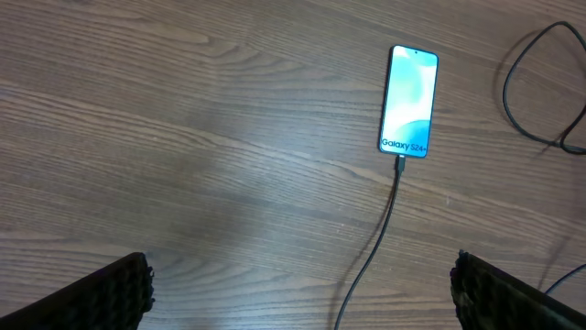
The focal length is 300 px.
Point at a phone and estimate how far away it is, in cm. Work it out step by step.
Position in the image: (406, 127)
Edge pixels: (402, 154), (415, 48)
Size in the image = √((415 - 402)² + (154 - 48)²) = 107 px
Real size ≈ 15.6 cm
Depth = focal length · real size / size in the image = 300 · 15.6 / 107 = 43.7 cm
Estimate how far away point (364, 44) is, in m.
0.43
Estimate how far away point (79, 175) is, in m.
0.36
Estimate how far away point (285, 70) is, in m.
0.41
